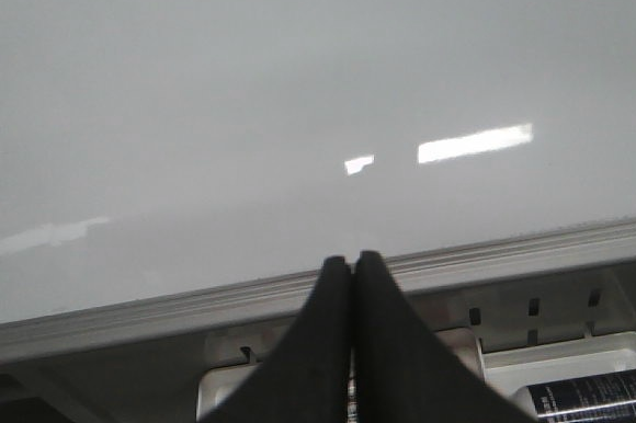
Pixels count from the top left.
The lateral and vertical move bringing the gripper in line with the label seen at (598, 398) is 16.5 centimeters right and 21.4 centimeters down.
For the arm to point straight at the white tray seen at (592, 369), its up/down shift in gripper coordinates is 20.9 centimeters down.
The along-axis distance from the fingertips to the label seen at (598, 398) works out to 18.1 centimeters.
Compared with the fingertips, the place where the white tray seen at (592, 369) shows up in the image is lower.
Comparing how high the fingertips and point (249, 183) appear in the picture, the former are lower.
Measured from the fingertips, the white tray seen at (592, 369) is 33.5 centimeters away.
